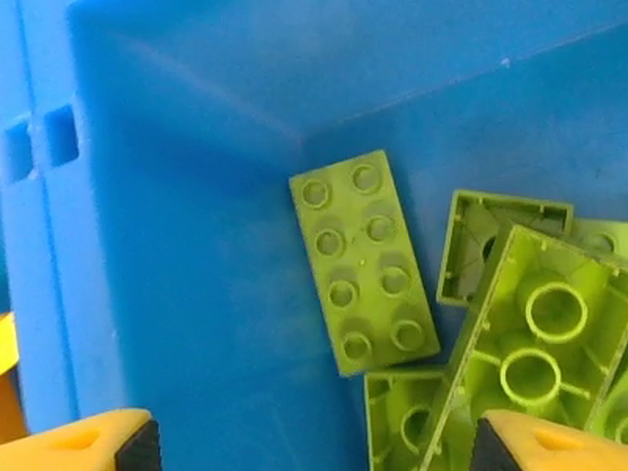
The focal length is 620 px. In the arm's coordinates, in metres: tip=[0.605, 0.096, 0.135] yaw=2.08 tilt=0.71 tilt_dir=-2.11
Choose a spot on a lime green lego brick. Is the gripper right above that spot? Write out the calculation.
Lime green lego brick: pixel (553, 310)
Spot straight below the gripper: (435, 374)
Error right in the image: about 0.033 m
Error up in the image: about 0.018 m
Image right, in the arm's axes = (cos(yaw), sin(yaw)) = (cos(2.08), sin(2.08)) = (-0.487, 0.873)
Image up, in the arm's axes = (-sin(yaw), cos(yaw)) = (-0.873, -0.487)
Move = error right * image right + error up * image up = 0.033 * (-0.487, 0.873) + 0.018 * (-0.873, -0.487) = (-0.032, 0.020) m
Target = tip + move = (0.605, 0.096) + (-0.032, 0.020) = (0.573, 0.116) m
Length of the move = sqrt((-0.032)^2 + 0.020^2) = 0.038 m
Lined up (within 0.02 m)? 0.038 >= 0.02, so no
